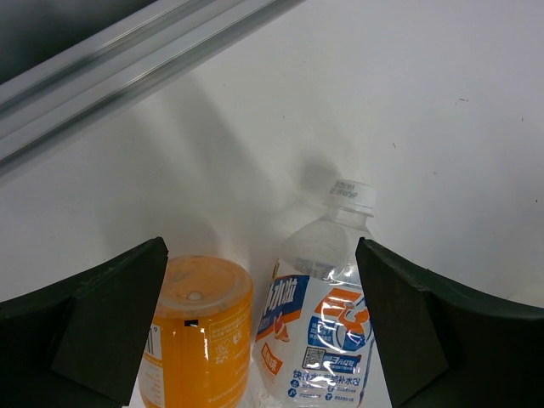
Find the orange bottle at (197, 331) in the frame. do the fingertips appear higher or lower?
Higher.
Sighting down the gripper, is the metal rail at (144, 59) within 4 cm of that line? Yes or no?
No.
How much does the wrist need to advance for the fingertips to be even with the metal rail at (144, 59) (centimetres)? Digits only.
13.8
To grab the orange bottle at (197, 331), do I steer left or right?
left
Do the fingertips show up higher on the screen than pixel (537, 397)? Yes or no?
Yes.
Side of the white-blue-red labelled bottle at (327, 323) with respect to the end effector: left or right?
right
